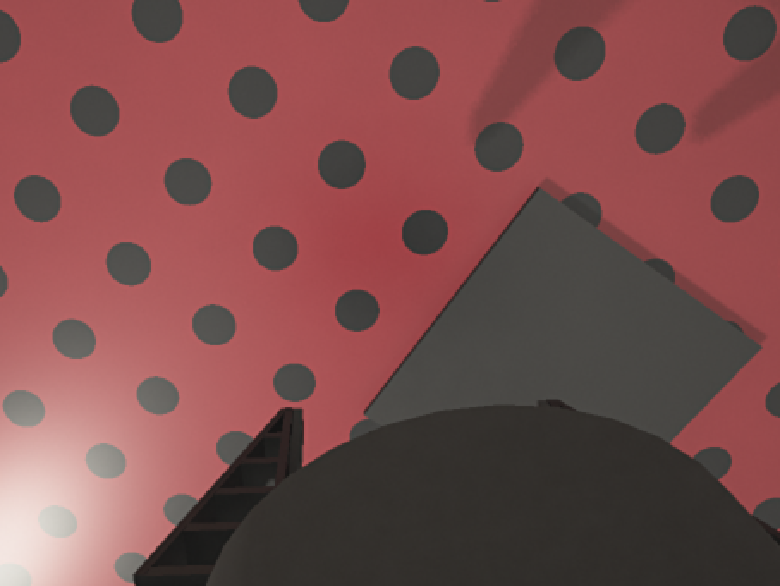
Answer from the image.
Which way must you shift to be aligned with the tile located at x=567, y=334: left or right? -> right
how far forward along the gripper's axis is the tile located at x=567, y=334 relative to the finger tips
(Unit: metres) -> ~0.054 metres
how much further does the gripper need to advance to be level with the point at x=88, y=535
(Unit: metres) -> ~0.056 metres
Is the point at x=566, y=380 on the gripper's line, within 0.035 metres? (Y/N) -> N
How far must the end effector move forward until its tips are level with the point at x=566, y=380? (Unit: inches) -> ~2.1 inches
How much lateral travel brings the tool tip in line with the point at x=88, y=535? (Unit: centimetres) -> 11.0 centimetres to the left
